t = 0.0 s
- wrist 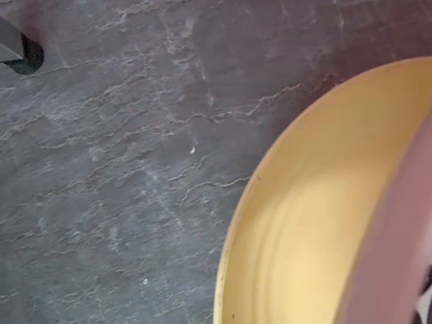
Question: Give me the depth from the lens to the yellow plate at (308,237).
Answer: approximately 16.4 centimetres

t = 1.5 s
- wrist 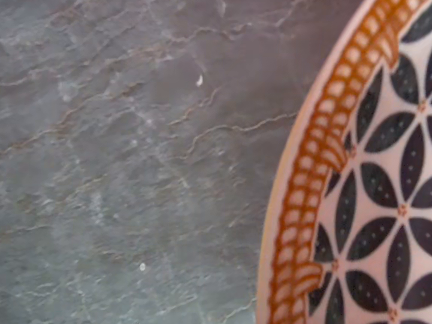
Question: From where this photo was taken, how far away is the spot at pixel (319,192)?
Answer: approximately 8.4 centimetres

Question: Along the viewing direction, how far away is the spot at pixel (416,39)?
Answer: approximately 8.6 centimetres

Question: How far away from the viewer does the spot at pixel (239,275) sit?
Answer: approximately 13.8 centimetres

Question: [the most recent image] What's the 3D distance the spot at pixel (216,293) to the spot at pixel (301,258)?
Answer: approximately 6.3 centimetres

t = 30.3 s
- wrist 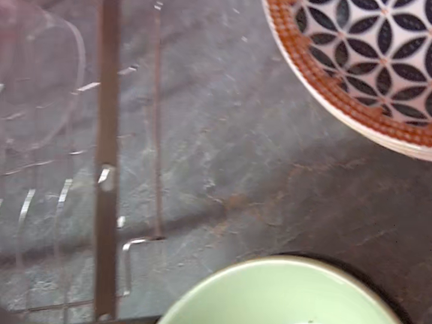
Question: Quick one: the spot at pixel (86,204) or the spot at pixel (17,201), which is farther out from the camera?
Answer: the spot at pixel (17,201)

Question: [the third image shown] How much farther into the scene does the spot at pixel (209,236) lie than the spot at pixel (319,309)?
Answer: approximately 10.0 centimetres

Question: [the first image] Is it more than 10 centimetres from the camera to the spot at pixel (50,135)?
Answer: yes

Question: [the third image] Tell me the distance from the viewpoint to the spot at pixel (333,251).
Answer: approximately 21.2 centimetres

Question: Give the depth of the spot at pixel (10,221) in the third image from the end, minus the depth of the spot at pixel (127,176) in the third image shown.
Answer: -10.4 centimetres

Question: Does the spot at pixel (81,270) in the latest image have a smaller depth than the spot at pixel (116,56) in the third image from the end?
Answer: no

